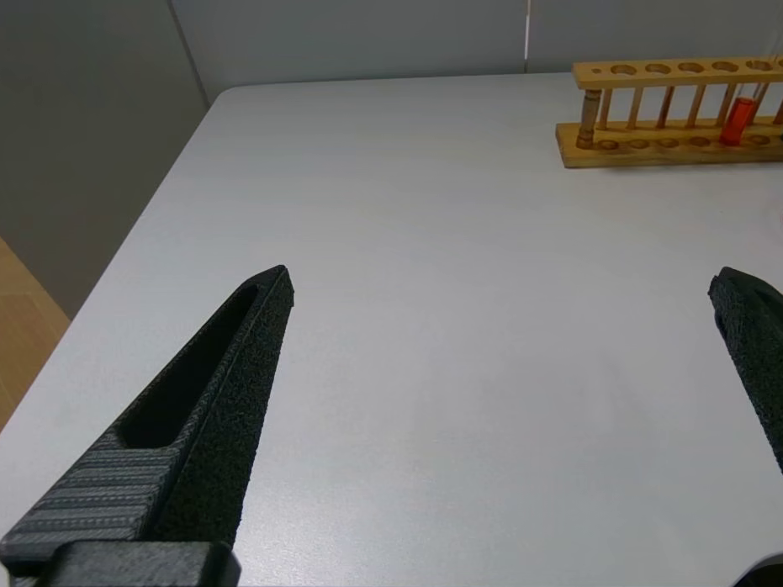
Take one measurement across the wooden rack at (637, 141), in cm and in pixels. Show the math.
Physical span ≈ 9.2 cm
Edges: (688, 59), (692, 163)
Apparent span = √((692 - 688)² + (163 - 59)²) = 104 px
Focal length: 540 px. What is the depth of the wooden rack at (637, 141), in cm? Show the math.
Depth = focal length · physical span / apparent span = 540 · 9.2 / 104 = 47.8 cm
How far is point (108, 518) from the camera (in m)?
0.066
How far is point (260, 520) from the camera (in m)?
0.291
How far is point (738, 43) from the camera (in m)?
0.657
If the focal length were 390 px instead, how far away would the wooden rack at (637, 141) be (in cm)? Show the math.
Depth = focal length · physical span / apparent span = 390 · 9.2 / 104 = 34.5 cm
